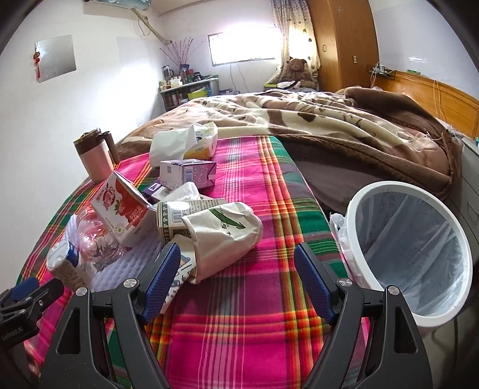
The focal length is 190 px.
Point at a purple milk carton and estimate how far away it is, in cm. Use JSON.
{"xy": [175, 173], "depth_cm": 23.2}
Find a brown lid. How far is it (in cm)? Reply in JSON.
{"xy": [89, 141], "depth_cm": 33.5}
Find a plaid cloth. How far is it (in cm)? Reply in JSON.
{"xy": [248, 327], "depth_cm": 12.2}
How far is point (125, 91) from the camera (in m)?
1.41
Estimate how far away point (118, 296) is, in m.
0.06
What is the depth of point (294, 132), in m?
0.53
